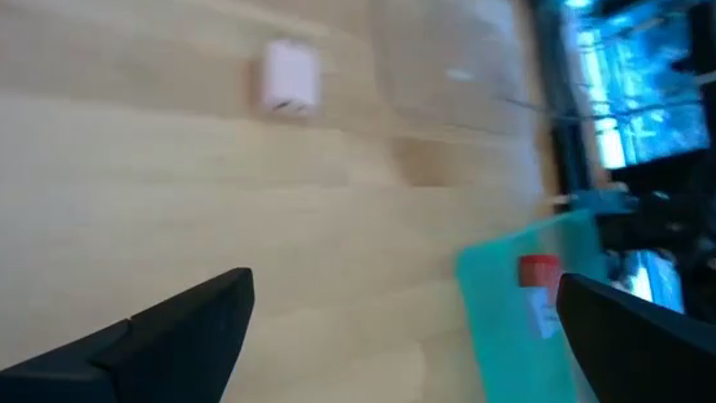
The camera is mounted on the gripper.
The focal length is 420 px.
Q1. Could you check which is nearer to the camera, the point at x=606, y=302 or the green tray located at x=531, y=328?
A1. the point at x=606, y=302

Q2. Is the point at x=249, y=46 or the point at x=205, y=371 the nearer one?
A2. the point at x=205, y=371

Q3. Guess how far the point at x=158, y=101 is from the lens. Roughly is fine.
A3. 11 inches

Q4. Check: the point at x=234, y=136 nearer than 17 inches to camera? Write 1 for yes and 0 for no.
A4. 1

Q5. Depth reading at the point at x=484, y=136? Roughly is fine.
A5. 19 inches

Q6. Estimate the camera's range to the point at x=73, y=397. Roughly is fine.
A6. 2 inches

